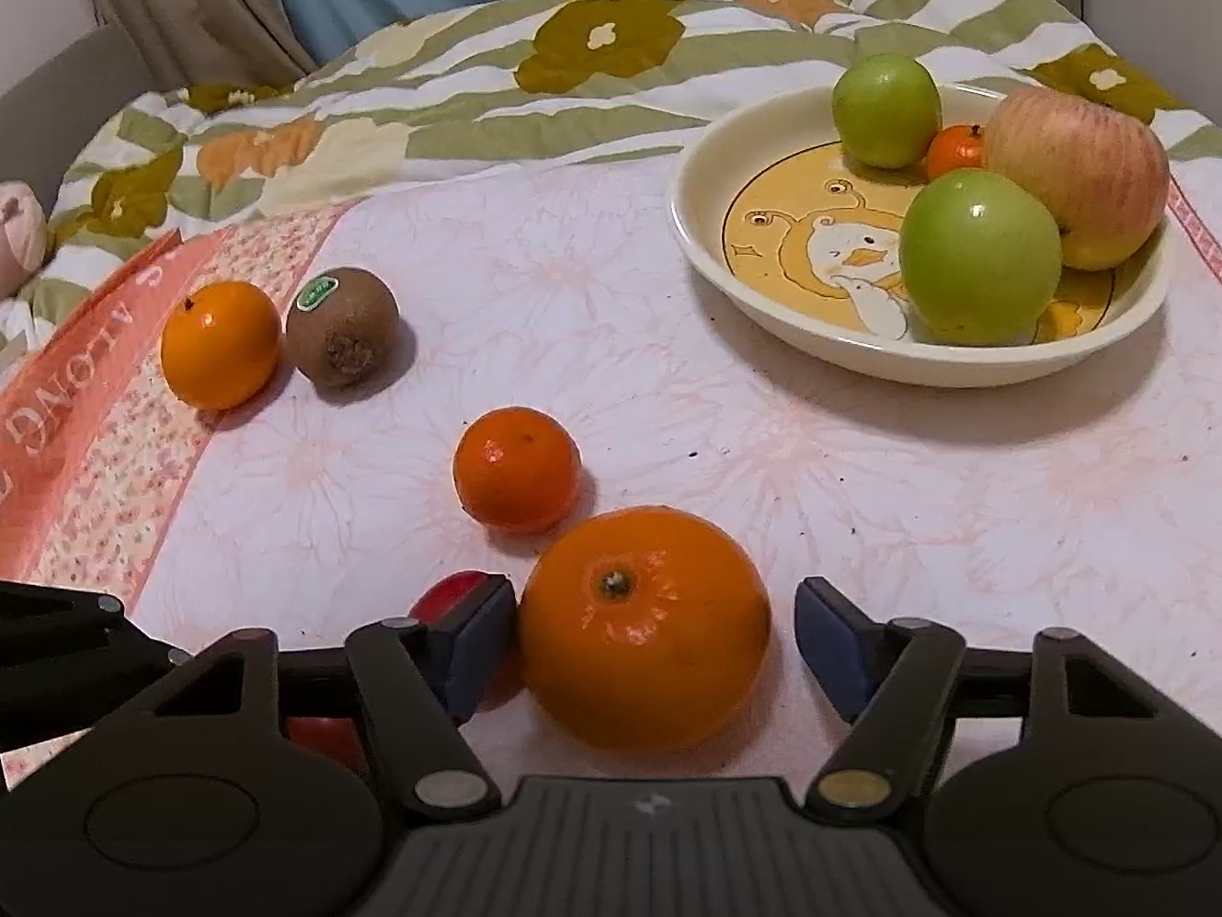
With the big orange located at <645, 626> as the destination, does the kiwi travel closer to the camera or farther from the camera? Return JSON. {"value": "closer"}
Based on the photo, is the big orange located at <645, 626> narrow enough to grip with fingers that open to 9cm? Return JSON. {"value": true}
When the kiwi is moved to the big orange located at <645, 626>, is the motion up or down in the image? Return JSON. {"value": "down"}
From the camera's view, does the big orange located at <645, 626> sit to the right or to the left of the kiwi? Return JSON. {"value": "right"}
